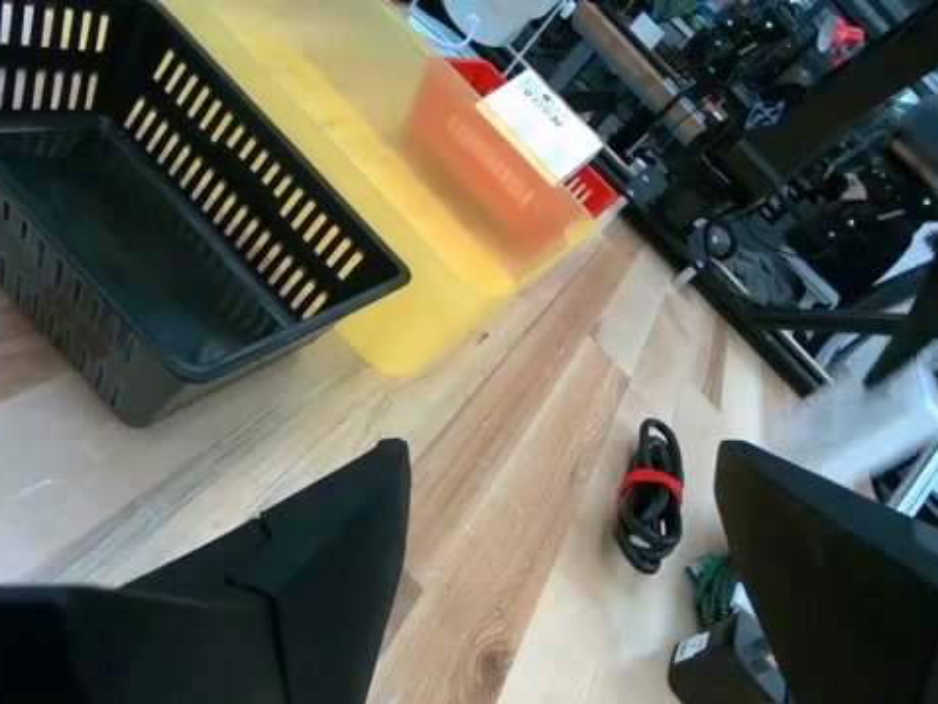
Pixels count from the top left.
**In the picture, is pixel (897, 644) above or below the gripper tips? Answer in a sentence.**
Pixel (897, 644) appears below the gripper tips in the picture.

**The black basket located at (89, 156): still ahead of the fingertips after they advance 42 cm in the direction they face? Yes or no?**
No

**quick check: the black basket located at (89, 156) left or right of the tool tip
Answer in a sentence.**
I'd say left.

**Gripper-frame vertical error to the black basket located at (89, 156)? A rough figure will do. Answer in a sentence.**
You need 5 cm up.

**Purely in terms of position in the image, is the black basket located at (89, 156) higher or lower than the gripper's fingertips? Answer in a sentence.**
In the image, the black basket located at (89, 156) appears higher than the gripper's fingertips.

